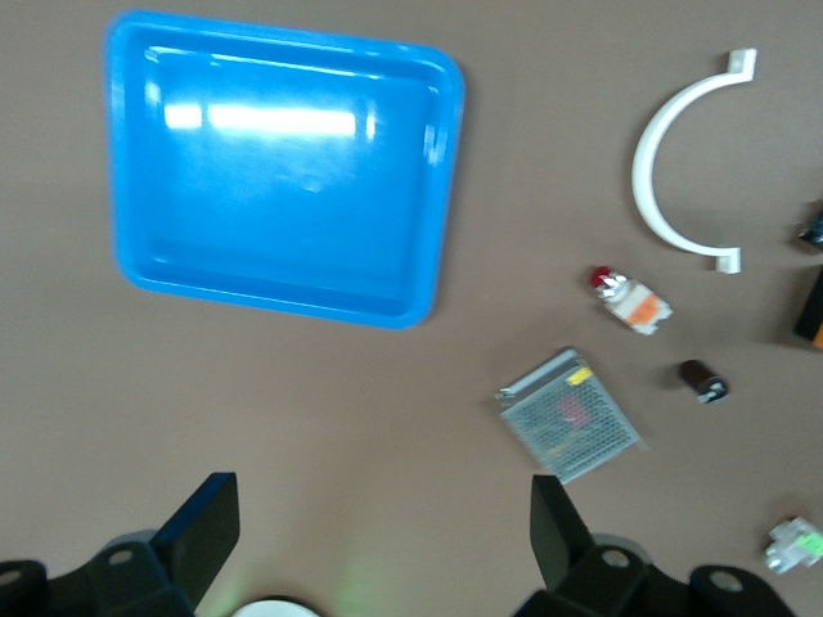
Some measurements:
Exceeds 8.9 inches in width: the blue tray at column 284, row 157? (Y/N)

Y

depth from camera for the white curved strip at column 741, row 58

Around 16.9 inches.

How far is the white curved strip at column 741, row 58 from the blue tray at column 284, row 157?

That's roughly 16.7 inches.

